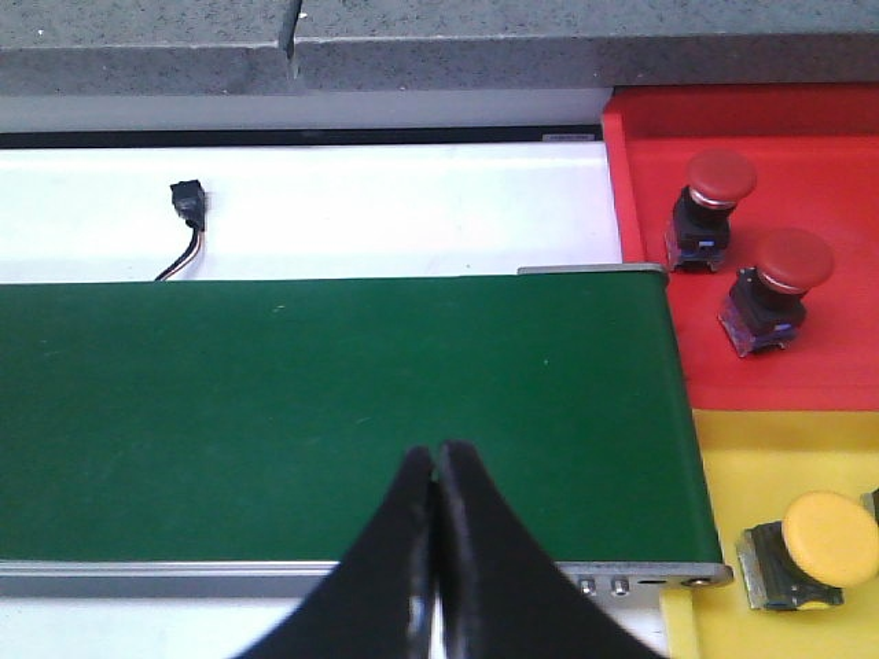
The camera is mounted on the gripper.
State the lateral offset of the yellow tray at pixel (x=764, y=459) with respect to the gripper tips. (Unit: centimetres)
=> Roughly 17.4cm to the right for the yellow tray at pixel (x=764, y=459).
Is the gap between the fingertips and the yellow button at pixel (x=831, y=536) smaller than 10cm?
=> no
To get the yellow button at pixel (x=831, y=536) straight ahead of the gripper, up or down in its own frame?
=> In the gripper's own frame, pointing straight at the yellow button at pixel (x=831, y=536) requires the gripper to move down.
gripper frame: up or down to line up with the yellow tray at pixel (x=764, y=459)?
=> To aim directly at the yellow tray at pixel (x=764, y=459), the end effector must shift, in its own frame, down.
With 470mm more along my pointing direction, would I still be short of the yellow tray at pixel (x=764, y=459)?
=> no
